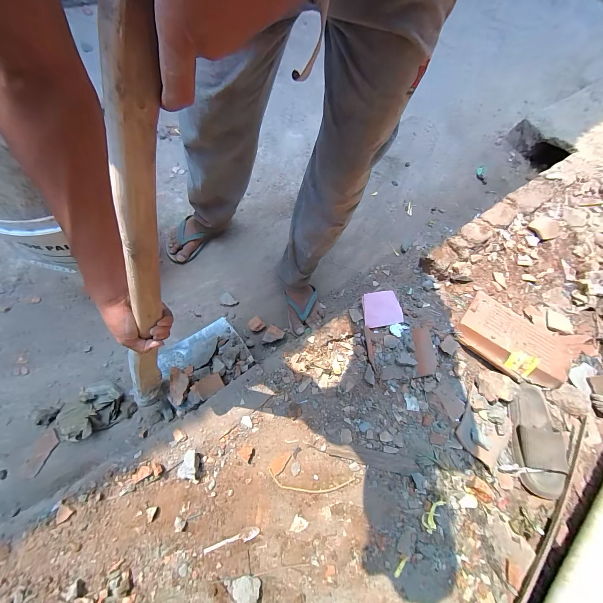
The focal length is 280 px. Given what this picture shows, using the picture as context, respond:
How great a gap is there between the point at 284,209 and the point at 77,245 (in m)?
0.798

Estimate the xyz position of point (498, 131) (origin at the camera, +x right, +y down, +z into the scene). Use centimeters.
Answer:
(100.3, -86.4, 140.7)

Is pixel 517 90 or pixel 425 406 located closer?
pixel 425 406

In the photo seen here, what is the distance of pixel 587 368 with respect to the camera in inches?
30.43

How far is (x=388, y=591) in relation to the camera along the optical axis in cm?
55.9

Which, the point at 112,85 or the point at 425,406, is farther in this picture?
the point at 425,406

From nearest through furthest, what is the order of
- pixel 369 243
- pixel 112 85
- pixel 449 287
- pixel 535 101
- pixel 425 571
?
1. pixel 112 85
2. pixel 425 571
3. pixel 449 287
4. pixel 369 243
5. pixel 535 101

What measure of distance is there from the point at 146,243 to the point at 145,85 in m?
0.148

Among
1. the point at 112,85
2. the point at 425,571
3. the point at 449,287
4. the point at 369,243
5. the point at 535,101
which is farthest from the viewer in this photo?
the point at 535,101

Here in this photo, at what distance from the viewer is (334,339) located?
0.760 meters

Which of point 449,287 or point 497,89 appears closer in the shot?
point 449,287

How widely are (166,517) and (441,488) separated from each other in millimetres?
599

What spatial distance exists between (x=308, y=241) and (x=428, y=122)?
3.876 feet

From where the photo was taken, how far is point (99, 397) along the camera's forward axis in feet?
2.292

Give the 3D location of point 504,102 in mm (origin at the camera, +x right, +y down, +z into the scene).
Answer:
(1138, -1115, 1550)

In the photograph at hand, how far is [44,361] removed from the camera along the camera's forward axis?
73.3 centimetres

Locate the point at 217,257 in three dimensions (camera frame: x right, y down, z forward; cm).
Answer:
(-28.4, -14.9, 94.0)

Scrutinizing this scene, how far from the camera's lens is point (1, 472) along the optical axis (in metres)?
0.626

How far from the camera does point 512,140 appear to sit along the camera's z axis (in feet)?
4.371

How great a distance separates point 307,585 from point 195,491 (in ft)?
0.951

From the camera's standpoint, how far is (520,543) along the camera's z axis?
59.6 cm

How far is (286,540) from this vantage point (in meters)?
0.574

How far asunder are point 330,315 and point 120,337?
62.2 centimetres
